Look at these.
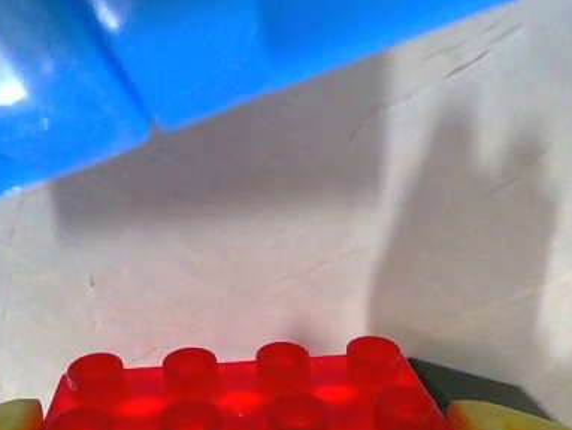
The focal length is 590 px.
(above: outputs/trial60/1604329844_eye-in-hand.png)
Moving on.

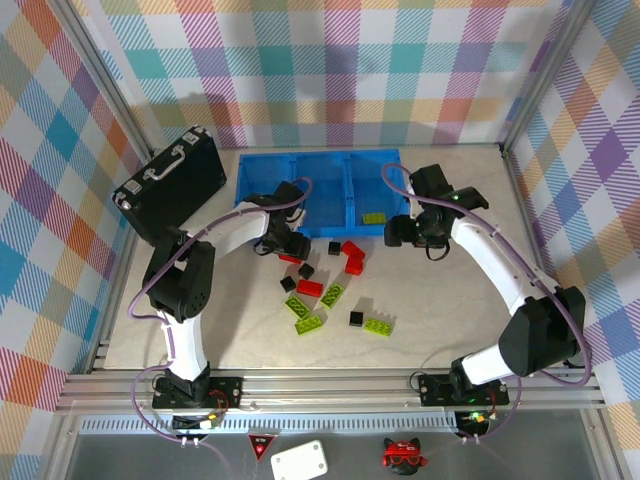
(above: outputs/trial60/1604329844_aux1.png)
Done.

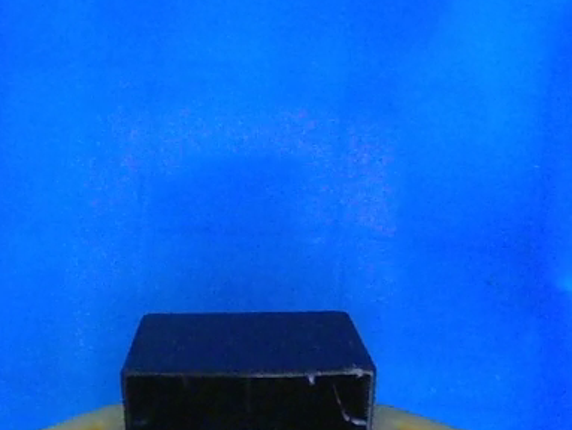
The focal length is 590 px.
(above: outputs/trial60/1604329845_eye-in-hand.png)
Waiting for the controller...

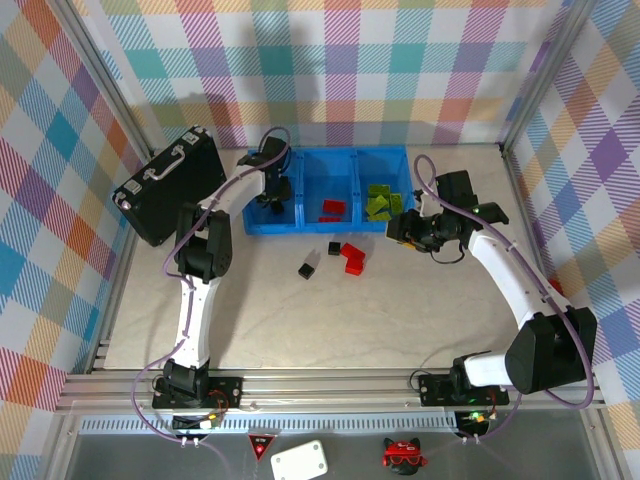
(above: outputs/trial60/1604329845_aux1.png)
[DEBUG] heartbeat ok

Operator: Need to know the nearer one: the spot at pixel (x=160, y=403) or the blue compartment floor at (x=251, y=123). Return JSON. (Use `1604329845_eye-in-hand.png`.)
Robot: {"estimate": "spot at pixel (x=160, y=403)"}
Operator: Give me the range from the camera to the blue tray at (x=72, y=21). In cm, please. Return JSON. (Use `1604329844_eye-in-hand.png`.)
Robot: {"estimate_cm": 5}
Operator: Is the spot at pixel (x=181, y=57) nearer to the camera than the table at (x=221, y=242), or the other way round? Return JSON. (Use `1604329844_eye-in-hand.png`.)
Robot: {"estimate": "spot at pixel (x=181, y=57)"}
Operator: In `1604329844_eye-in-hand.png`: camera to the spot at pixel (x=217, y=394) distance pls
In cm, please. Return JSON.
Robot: {"estimate_cm": 9}
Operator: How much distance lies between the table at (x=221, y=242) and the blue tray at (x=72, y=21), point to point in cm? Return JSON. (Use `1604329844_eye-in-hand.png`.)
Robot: {"estimate_cm": 8}
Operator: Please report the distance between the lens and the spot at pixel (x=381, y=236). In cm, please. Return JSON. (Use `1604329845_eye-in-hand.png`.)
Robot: {"estimate_cm": 13}
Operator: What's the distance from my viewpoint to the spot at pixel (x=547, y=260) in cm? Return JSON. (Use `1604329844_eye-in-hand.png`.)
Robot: {"estimate_cm": 13}
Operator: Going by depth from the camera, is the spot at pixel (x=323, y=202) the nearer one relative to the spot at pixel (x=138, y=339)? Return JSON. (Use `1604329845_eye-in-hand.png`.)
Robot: {"estimate": false}
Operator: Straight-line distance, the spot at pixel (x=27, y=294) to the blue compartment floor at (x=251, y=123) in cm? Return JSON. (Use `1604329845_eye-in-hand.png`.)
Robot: {"estimate_cm": 6}
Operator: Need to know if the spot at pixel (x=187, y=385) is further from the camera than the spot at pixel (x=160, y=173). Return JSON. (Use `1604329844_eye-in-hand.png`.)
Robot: {"estimate": false}
